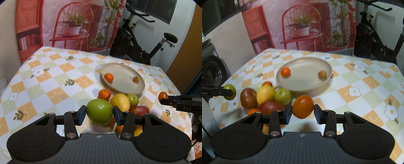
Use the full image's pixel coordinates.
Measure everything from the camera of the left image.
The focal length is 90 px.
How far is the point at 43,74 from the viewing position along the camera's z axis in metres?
0.32

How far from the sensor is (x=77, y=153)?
42 millimetres

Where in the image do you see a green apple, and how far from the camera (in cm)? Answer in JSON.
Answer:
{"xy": [99, 111], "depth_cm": 13.5}

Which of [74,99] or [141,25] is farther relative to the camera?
[141,25]

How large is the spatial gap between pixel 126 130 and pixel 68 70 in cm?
34.8

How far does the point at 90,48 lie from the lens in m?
1.10

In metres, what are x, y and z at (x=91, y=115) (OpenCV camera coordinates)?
(-0.012, 0.047, 0.139)

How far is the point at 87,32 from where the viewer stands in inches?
35.55

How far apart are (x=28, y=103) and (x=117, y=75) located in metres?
0.35

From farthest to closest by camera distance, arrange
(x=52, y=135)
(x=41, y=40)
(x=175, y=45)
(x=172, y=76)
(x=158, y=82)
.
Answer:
1. (x=175, y=45)
2. (x=172, y=76)
3. (x=41, y=40)
4. (x=158, y=82)
5. (x=52, y=135)

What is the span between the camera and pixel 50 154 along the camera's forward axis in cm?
3.7

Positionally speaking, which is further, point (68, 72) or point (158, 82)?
point (158, 82)

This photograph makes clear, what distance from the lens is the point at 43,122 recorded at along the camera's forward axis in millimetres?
78

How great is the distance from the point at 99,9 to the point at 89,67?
0.82 metres

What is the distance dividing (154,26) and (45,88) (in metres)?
1.63

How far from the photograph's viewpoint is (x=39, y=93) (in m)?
0.26

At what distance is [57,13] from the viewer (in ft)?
1.77

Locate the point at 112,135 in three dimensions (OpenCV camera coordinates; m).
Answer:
(0.009, 0.036, 0.061)
